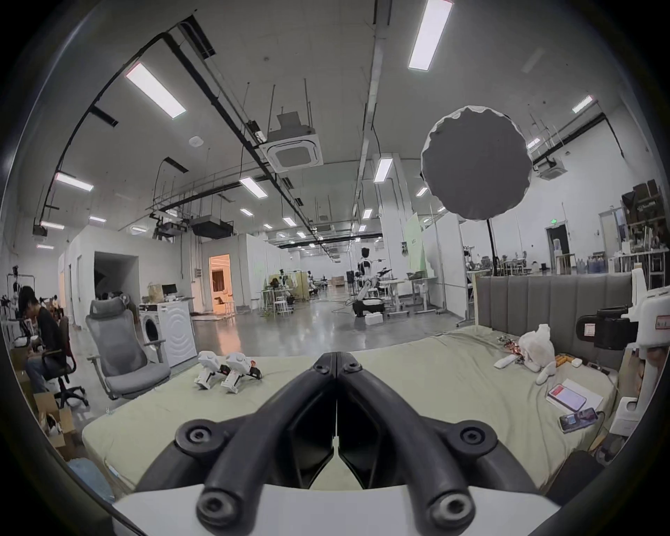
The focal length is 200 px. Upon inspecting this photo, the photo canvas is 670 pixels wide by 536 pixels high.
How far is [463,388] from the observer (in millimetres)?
557

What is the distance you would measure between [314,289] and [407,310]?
420.8cm

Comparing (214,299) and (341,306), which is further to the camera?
(214,299)

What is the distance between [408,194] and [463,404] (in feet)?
21.98

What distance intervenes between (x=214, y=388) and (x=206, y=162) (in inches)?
271.39

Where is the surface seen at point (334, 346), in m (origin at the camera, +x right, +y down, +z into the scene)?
(-0.020, 1.127, 2.709)

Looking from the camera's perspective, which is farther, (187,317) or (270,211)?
(270,211)

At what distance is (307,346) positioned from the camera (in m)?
2.84

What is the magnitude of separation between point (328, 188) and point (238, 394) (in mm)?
8362

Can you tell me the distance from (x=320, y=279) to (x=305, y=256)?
1124mm

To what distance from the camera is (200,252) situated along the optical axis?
6819 mm

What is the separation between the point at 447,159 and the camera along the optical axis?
105.8 cm

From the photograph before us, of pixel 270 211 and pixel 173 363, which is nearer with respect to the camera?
pixel 173 363

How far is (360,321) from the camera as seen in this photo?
396.4 cm

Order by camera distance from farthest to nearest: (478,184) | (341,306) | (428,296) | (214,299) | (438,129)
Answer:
(214,299) → (341,306) → (428,296) → (478,184) → (438,129)

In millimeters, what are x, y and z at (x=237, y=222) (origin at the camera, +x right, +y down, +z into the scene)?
(-4133, -1934, 7588)

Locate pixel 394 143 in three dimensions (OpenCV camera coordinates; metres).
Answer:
(1.916, -4.064, 5.432)

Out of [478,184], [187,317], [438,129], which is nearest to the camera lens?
[438,129]

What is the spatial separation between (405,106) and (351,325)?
216.99 inches

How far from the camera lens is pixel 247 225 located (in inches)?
307.85

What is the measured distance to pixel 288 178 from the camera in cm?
718.9

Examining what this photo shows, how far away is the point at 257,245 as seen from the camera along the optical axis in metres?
7.46

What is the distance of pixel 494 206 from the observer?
1096 mm
